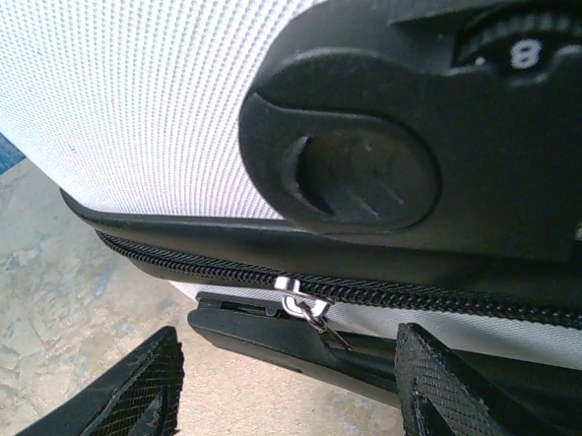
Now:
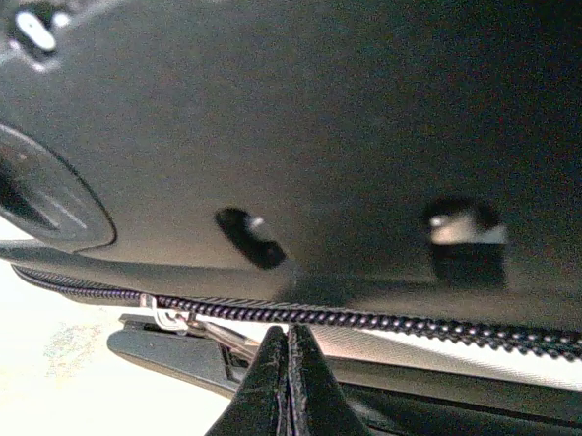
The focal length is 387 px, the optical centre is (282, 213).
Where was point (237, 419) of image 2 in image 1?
on the gripper
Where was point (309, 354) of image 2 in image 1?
on the gripper
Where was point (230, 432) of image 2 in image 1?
on the gripper
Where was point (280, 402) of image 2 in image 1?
on the gripper
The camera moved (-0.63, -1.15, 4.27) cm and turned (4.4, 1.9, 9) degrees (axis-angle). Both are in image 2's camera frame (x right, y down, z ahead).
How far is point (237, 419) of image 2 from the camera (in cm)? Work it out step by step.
In image 1: it moves with the camera, so can't triangulate
Depth by eye ≈ 5.5 cm
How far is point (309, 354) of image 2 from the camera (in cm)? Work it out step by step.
In image 1: it moves with the camera, so can't triangulate
Depth by eye ≈ 7.5 cm
